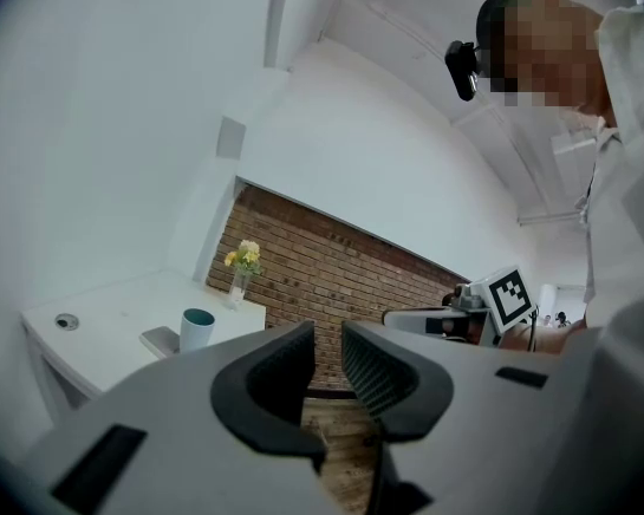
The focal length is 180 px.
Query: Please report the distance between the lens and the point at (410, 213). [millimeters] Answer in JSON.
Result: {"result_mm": 1278}
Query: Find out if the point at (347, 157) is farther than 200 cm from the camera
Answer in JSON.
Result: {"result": false}
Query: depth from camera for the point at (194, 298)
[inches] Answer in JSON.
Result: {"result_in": 29.1}
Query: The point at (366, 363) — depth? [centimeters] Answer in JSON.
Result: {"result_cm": 8.5}
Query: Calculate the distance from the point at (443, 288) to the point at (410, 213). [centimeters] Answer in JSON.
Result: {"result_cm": 93.3}
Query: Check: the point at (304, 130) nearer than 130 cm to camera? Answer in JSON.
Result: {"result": true}
